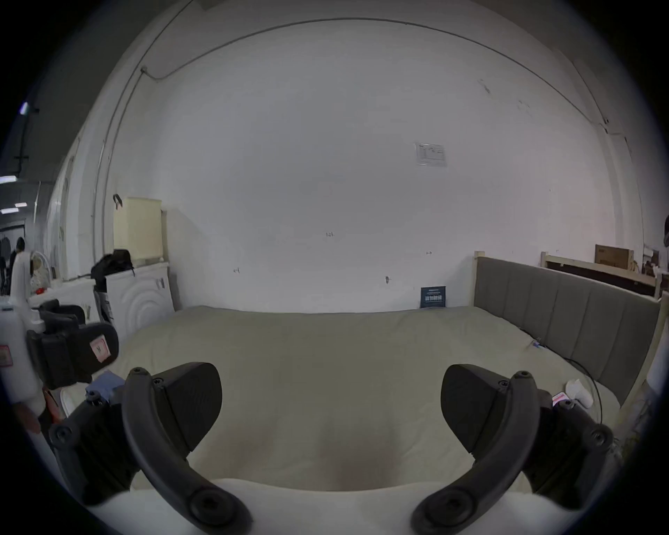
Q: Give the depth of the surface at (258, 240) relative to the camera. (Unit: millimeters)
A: 1178 millimeters.
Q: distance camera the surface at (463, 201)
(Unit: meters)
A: 1.062 meters.
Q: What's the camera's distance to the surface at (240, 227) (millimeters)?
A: 1173 millimeters.
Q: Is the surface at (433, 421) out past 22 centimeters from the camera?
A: Yes.
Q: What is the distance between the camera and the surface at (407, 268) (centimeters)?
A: 114.8 centimeters.
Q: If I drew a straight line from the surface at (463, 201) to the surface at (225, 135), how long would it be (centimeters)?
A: 170.1 centimeters.
